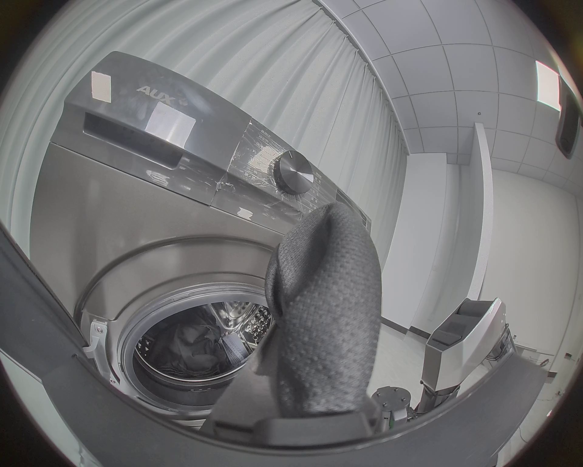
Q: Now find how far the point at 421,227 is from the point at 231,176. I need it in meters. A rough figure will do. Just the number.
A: 2.7
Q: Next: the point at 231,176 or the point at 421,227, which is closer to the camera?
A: point at 231,176
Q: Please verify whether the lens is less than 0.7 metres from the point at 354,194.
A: no
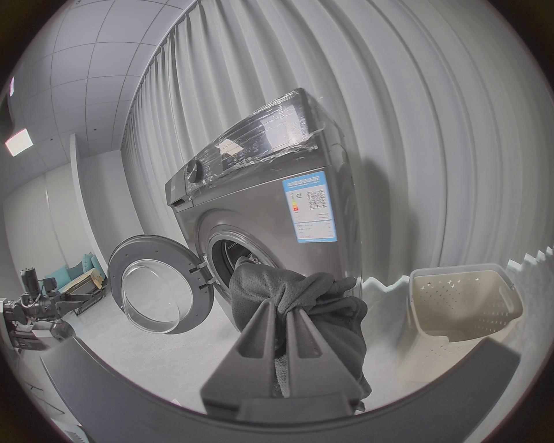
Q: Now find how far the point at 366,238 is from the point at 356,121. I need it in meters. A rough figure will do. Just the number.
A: 0.6
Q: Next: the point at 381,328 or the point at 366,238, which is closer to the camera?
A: point at 381,328
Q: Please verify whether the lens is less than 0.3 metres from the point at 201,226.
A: no
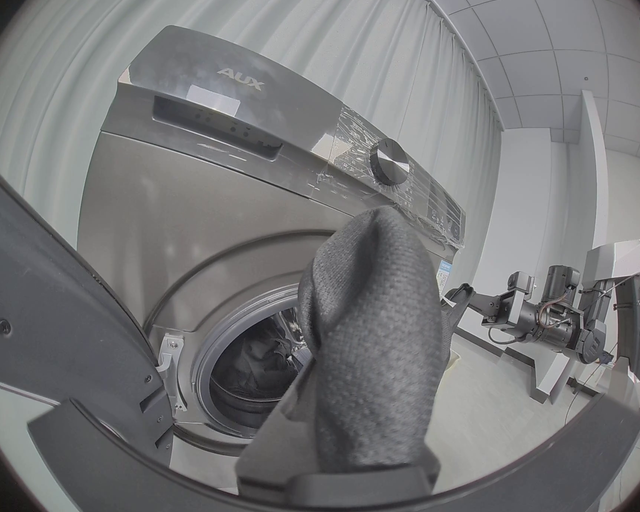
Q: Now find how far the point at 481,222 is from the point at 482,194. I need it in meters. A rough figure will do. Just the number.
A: 0.3
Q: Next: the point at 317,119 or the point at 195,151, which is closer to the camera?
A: point at 195,151
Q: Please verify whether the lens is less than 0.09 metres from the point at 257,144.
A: no
